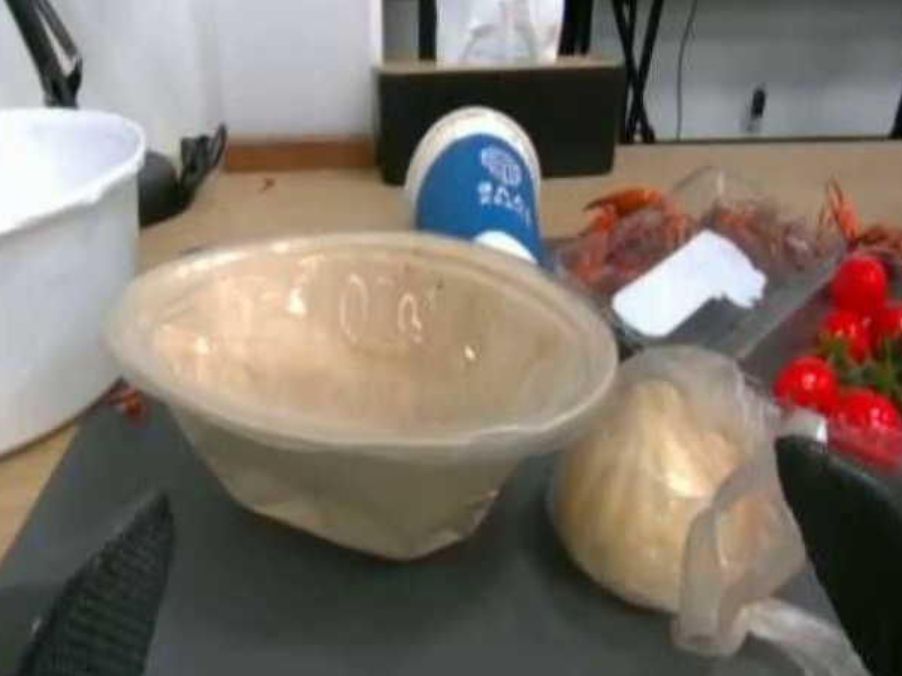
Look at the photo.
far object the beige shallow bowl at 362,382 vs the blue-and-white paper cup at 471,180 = blue-and-white paper cup
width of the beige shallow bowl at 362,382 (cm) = 13.5
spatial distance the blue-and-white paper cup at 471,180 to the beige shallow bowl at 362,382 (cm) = 12.8
